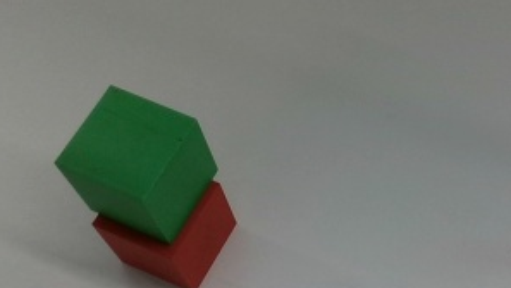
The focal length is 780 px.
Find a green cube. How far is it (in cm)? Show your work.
Pixel: (135, 162)
Opposite edges: (81, 126), (198, 199)
Size in the image = √((198 − 81)² + (199 − 126)²) = 138 px
Physical size ≈ 6.8 cm
Distance from the camera = focal length × physical size ÷ size in the image = 780 × 6.8 ÷ 138 = 38.4 cm
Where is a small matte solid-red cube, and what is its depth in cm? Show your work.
Pixel: (178, 261)
Opposite edges: (122, 261), (233, 228)
Size in the image = √((233 − 122)² + (261 − 228)²) = 116 px
Physical size ≈ 6.5 cm
Distance from the camera = focal length × physical size ÷ size in the image = 780 × 6.5 ÷ 116 = 43.7 cm
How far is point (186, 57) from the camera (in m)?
0.526
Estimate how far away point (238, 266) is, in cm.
45.2
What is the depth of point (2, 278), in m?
0.453
